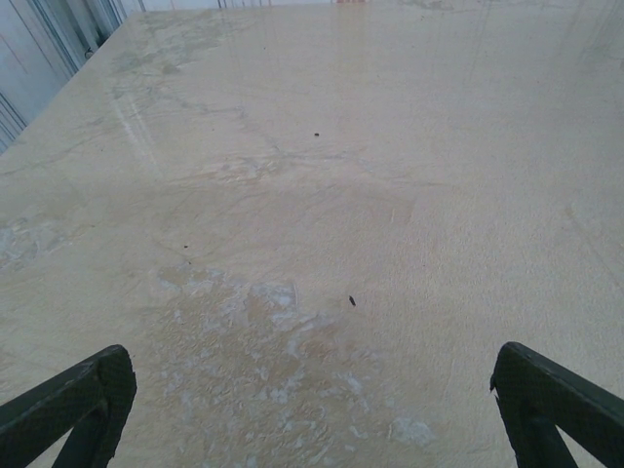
Which is the more faraway one, pixel <53, 279> or pixel <356, 37>? Answer: pixel <356, 37>
Which of the two, pixel <240, 428> or pixel <416, 299>, is further from the camera? Answer: pixel <416, 299>
How far would I have to move to get from pixel <157, 192> to pixel <53, 279> in a straight line? No need to be exact. Answer: about 7 centimetres
In this picture, how far from the camera is pixel <501, 168>? No need to be exact. Answer: about 22 centimetres
Where along the depth axis is pixel <157, 192>, counting from the camera? No need to be exact. Answer: about 23 centimetres
How far is pixel <57, 172> from me, looking through this camera? No need to be exact. Answer: about 25 centimetres
How far would I have to move to get from pixel <57, 172> to pixel <356, 37> in a straight line? No need to be exact. Answer: about 27 centimetres
